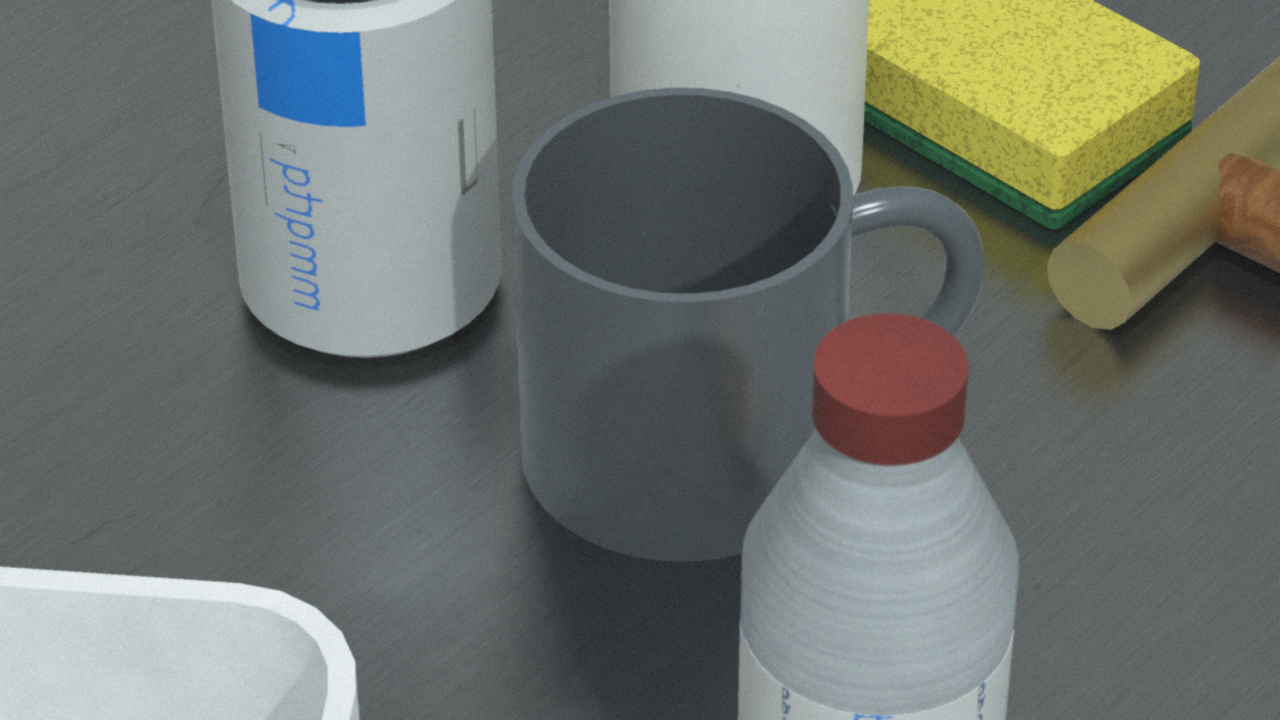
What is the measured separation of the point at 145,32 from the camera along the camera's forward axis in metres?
1.08

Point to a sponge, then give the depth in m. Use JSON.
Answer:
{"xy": [1028, 96], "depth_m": 1.013}

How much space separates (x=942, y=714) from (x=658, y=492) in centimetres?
17.4

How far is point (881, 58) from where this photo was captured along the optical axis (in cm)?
103.0

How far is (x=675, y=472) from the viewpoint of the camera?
2.945 feet

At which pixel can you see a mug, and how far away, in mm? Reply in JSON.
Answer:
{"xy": [695, 374], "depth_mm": 877}

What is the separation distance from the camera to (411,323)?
37.92 inches

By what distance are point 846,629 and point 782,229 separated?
22.7cm

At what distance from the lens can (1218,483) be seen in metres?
0.94

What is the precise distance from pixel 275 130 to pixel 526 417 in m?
0.10

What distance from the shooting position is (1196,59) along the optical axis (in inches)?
40.42

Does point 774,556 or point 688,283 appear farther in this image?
point 688,283

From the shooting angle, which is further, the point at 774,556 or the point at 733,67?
the point at 733,67

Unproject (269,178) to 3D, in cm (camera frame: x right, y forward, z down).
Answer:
(-9.4, 93.7, -4.6)

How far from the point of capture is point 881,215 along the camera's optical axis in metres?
0.91

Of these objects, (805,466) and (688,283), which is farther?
(688,283)

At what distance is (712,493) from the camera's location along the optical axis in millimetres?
903

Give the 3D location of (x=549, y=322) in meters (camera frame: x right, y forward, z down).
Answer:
(-0.022, 0.886, -0.009)

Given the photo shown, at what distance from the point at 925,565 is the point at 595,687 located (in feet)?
0.59
